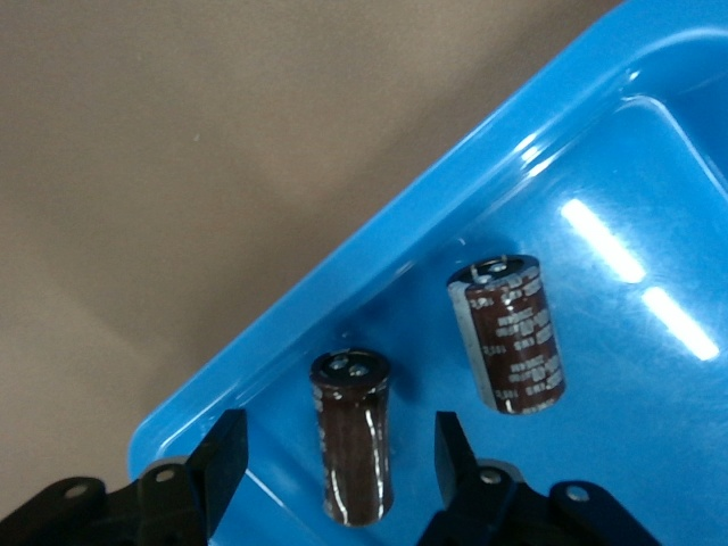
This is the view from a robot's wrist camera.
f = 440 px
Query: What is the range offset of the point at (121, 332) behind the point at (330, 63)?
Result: 45 millimeters.
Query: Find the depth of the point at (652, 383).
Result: 159 millimeters.
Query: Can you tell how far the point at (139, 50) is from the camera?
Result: 152 millimeters.
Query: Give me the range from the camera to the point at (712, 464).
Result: 164 millimeters.
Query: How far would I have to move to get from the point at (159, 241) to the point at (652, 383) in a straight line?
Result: 194 millimeters.
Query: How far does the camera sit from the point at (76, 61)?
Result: 156 millimeters.
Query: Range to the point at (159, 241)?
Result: 173 millimeters.
